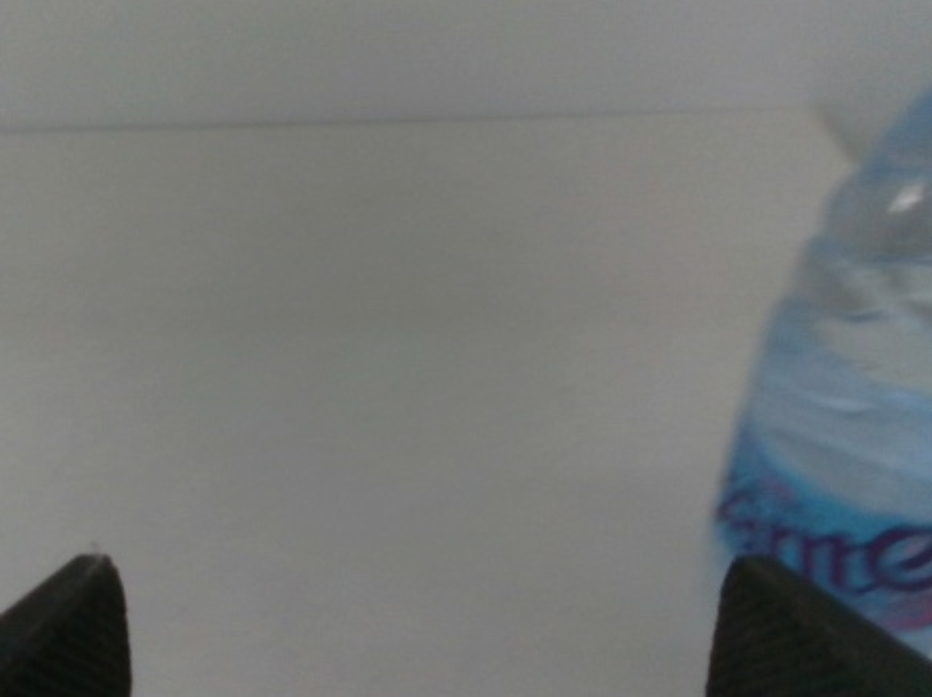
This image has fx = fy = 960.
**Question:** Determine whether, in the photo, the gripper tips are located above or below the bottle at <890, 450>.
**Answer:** In the photo, the gripper tips are below the bottle at <890, 450>.

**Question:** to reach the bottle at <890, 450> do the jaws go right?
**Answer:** yes

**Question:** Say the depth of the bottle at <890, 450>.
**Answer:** Looks like 8.0 inches.

